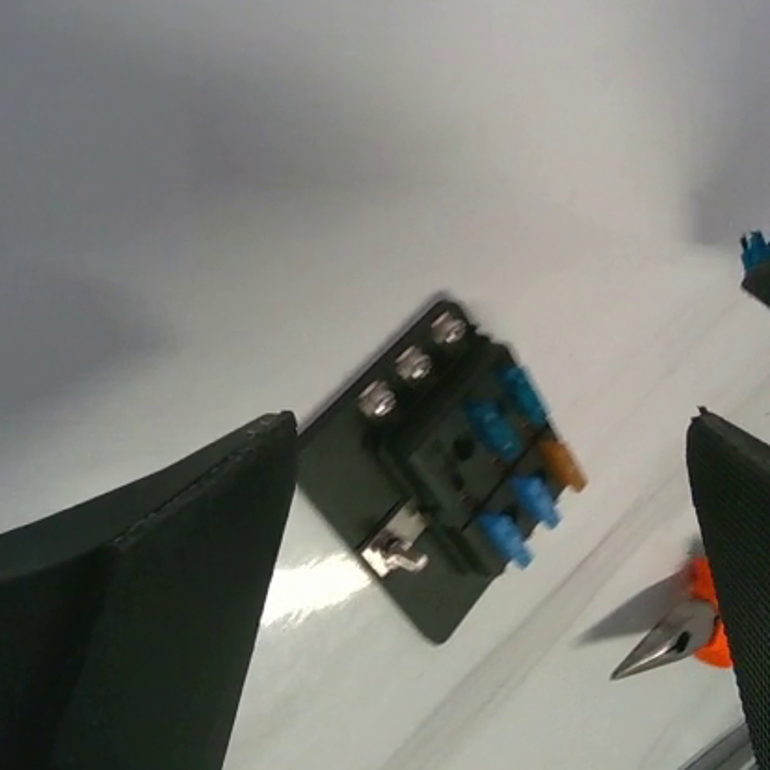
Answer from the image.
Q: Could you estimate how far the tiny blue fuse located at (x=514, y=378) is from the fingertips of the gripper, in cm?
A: 5.8 cm
